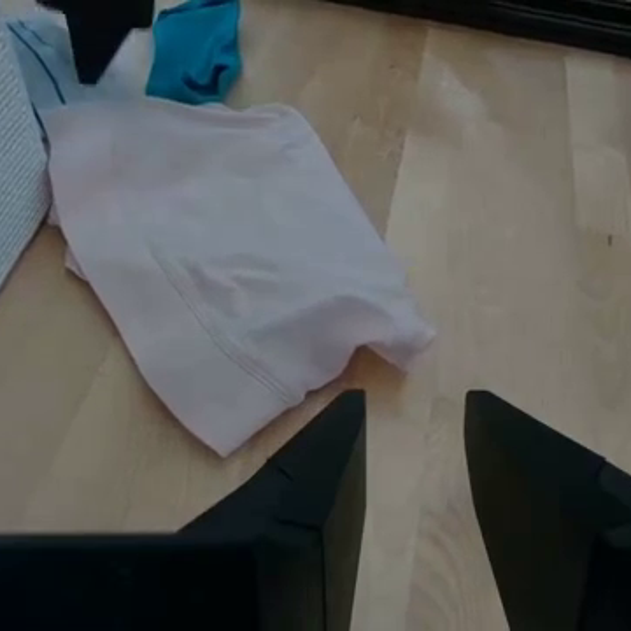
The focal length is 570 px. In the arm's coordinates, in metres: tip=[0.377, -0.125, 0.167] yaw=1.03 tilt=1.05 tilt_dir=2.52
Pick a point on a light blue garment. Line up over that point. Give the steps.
Light blue garment: at (197, 60)
Going straight down, the gripper lands at: (337, 615)
Offset right in the image ≈ -0.127 m
Offset up in the image ≈ 0.378 m
Image right, in the arm's axes = (cos(yaw), sin(yaw)) = (cos(1.03), sin(1.03)) = (0.515, 0.857)
Image up, in the arm's axes = (-sin(yaw), cos(yaw)) = (-0.857, 0.515)
Move = offset right × image right + offset up × image up = -0.127 × (0.515, 0.857) + 0.378 × (-0.857, 0.515) = (-0.389, 0.086) m
Goal = tip + move = (0.377, -0.125) + (-0.389, 0.086) = (-0.012, -0.039) m
Length of the move = √((-0.389)² + 0.086²) = 0.398 m
Lined up before the move (within 0.02 m)? 0.398 ≥ 0.02, so no
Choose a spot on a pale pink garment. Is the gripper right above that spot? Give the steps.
Pale pink garment: at (248, 279)
Going straight down, the gripper lands at: (337, 615)
Offset right in the image ≈ -0.057 m
Offset up in the image ≈ 0.156 m
Image right, in the arm's axes = (cos(yaw), sin(yaw)) = (cos(1.03), sin(1.03)) = (0.515, 0.857)
Image up, in the arm's axes = (-sin(yaw), cos(yaw)) = (-0.857, 0.515)
Move = offset right × image right + offset up × image up = -0.057 × (0.515, 0.857) + 0.156 × (-0.857, 0.515) = (-0.163, 0.031) m
Goal = tip + move = (0.377, -0.125) + (-0.163, 0.031) = (0.214, -0.094) m
Length of the move = √((-0.163)² + 0.031²) = 0.166 m
Lined up (within 0.02 m)? 0.166 ≥ 0.02, so no
